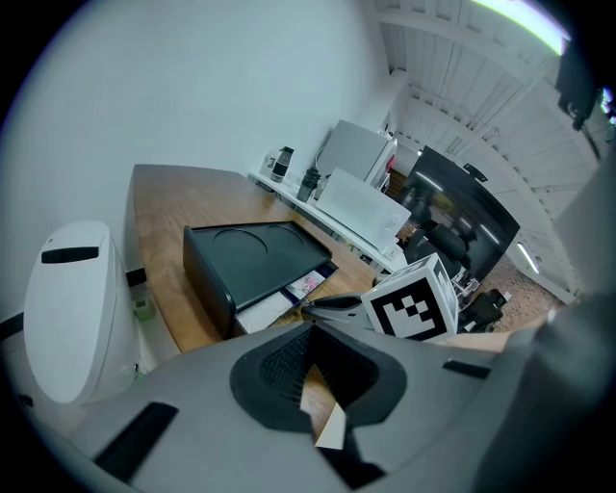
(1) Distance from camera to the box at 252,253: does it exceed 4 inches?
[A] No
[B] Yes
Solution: [B] Yes
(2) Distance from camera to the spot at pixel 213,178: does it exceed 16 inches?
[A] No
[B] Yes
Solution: [B] Yes
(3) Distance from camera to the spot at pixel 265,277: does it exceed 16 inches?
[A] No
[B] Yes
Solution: [A] No
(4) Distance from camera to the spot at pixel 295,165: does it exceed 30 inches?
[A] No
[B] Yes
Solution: [B] Yes
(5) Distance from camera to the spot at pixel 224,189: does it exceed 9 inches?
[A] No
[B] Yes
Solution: [B] Yes
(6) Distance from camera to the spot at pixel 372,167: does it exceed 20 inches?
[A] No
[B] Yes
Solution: [B] Yes
